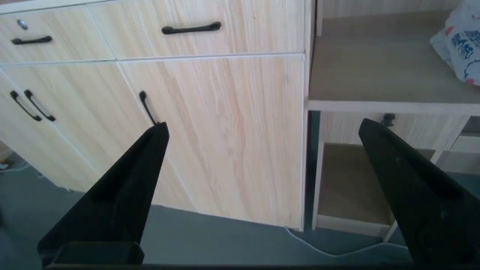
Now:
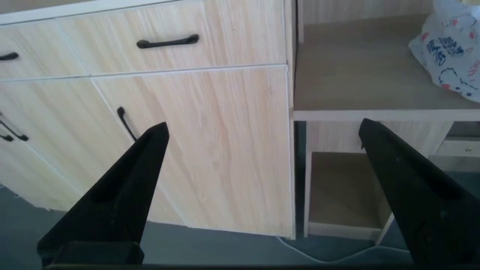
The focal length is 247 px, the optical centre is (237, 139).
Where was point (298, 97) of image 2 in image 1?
[314, 86]
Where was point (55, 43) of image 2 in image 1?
[86, 28]
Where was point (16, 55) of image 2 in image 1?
[50, 39]
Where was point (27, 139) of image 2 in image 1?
[54, 119]
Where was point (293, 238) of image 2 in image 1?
[301, 229]
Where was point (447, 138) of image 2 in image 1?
[462, 133]
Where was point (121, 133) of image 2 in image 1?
[142, 117]
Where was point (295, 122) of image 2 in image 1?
[310, 111]
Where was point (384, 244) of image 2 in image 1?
[392, 241]
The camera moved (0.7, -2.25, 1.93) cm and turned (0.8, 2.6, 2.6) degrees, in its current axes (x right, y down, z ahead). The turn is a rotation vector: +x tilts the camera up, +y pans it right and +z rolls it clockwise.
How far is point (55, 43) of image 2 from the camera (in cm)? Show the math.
Match in image 1: (86, 28)
Lens distortion: small
Without the rotation = (86, 28) rotated by (-0.8, -2.6, -2.6) degrees = (66, 36)
Disparity in x = 66 − 55 = 11 px
Pixels from centre = 66 − 237 = -171 px
Depth = (focal length × move right − pixels from centre × move ahead) ÷ disparity = (247 × 0.7 − (-171) × 1.93) ÷ 11 = (172.9 − (-330.03)) ÷ 11 = 502.93 ÷ 11 = 45.7 cm
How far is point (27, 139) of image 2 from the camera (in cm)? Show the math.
Match in image 1: (54, 119)
Lens distortion: small
Without the rotation = (54, 119) rotated by (-0.8, -2.6, -2.6) degrees = (36, 131)
Disparity in x = 36 − 27 = 9 px, too small to triangulate
Depth ≈ 68.6 cm
